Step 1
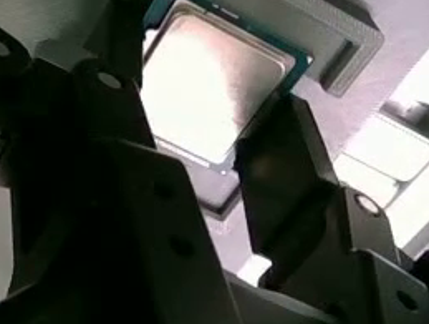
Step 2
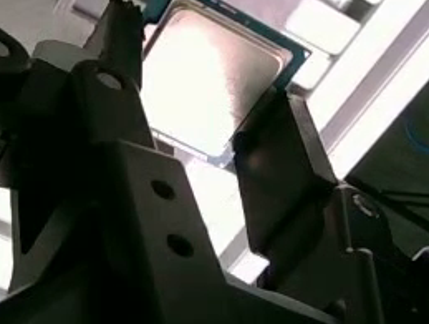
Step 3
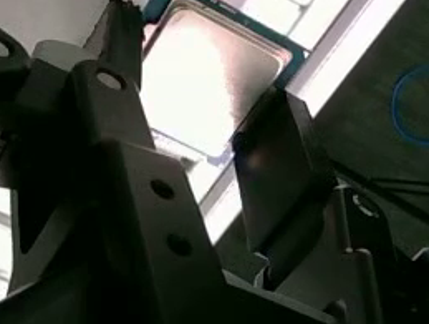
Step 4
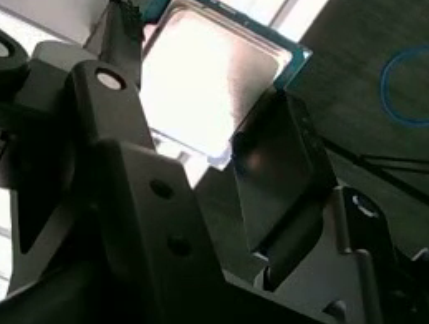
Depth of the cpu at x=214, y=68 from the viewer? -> Roughly 158 mm from the viewpoint.
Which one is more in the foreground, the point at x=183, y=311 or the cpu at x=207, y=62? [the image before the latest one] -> The point at x=183, y=311 is the nearer one.
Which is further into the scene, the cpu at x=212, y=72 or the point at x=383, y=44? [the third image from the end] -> It would be the point at x=383, y=44.
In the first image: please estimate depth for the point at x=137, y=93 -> That's 121 mm.
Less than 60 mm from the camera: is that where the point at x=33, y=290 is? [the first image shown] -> No.
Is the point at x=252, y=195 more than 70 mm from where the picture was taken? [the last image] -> Yes.
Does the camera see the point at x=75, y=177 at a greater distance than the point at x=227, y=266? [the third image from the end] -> No.
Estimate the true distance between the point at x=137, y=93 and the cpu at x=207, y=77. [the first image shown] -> My estimate is 29 mm.
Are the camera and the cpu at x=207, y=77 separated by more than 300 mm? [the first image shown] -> No.
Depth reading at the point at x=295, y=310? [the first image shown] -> 94 mm from the camera.
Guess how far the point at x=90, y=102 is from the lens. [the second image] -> Around 105 mm.
